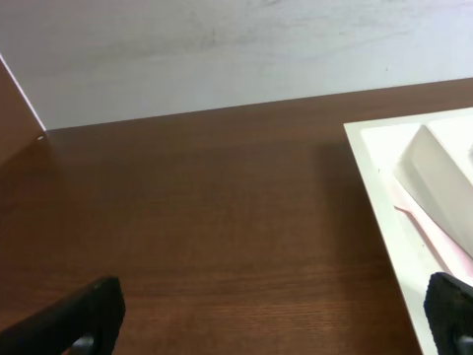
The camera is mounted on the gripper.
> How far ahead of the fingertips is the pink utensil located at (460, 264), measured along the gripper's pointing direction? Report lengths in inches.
5.5 in
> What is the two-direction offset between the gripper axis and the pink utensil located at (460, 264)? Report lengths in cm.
Right 15.7 cm, then down 11.3 cm
